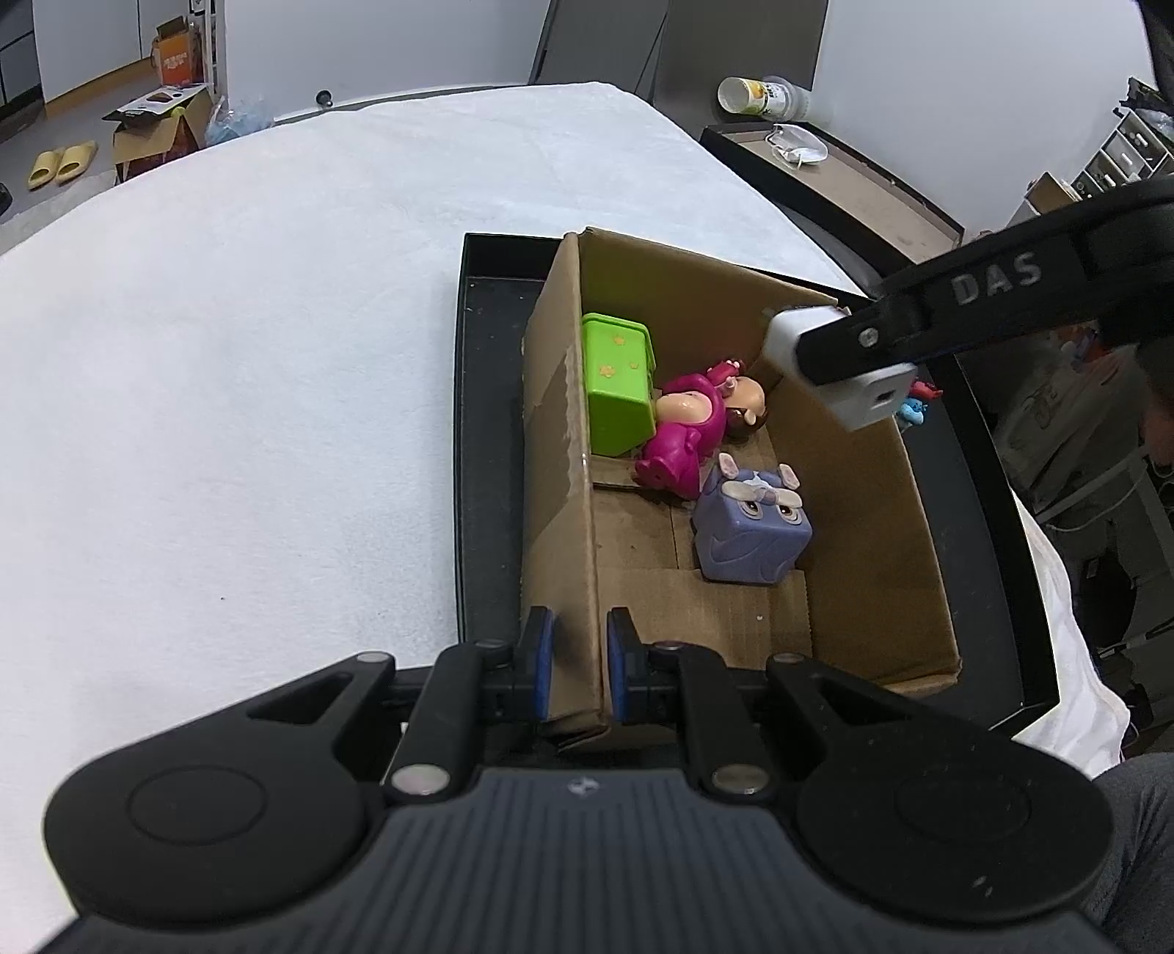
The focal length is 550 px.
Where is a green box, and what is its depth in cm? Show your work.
Position in the image: (617, 346)
Edges: (617, 317), (622, 455)
Apparent size = sqrt((622 - 617)^2 + (455 - 317)^2) = 138 px
Actual size ≈ 6.7 cm
Distance from the camera = focal length * actual size / apparent size = 550 * 6.7 / 138 = 26.7 cm
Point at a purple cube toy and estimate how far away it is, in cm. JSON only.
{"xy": [752, 528], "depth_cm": 23.3}
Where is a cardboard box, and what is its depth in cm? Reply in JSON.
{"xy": [862, 604], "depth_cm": 23.0}
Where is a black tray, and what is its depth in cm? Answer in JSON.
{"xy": [1004, 687], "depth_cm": 29.8}
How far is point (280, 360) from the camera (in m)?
0.273
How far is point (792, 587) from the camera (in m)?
0.268
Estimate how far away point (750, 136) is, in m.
0.646
